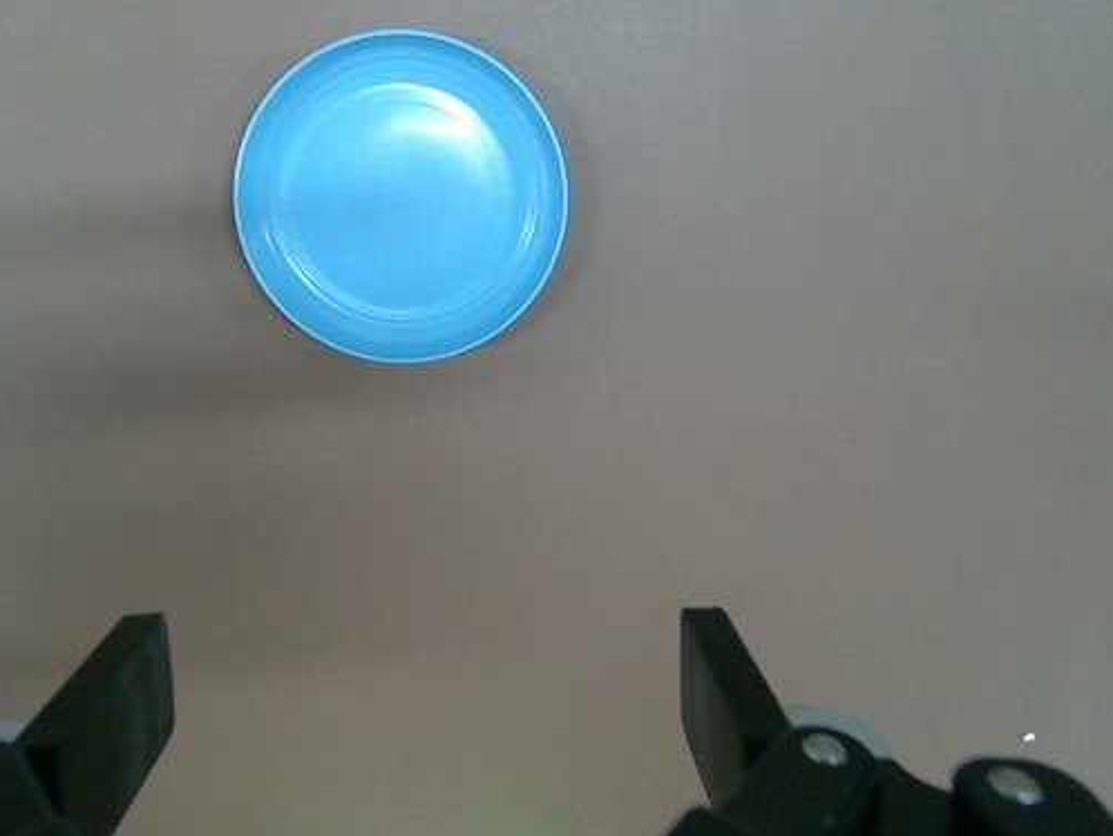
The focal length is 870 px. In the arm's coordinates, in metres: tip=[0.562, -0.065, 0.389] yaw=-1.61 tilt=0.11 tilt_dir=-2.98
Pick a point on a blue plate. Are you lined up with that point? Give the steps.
Blue plate: at (401, 200)
Where the gripper would land: (448, 268)
Error right in the picture ≈ -0.029 m
Error up in the picture ≈ 0.042 m
Picture right, in the arm's axes = (cos(yaw), sin(yaw)) = (cos(-1.61), sin(-1.61)) = (-0.039, -0.999)
Picture up, in the arm's axes = (-sin(yaw), cos(yaw)) = (0.999, -0.039)
Move = error right · picture right + error up · picture up = -0.029 · (-0.039, -0.999) + 0.042 · (0.999, -0.039) = (0.043, 0.027) m
New position = tip + move = (0.562, -0.065) + (0.043, 0.027) = (0.605, -0.038) m
Distance to move = √(0.043² + 0.027²) = 0.051 m
Lined up (within 0.02 m)? 0.051 ≥ 0.02, so no
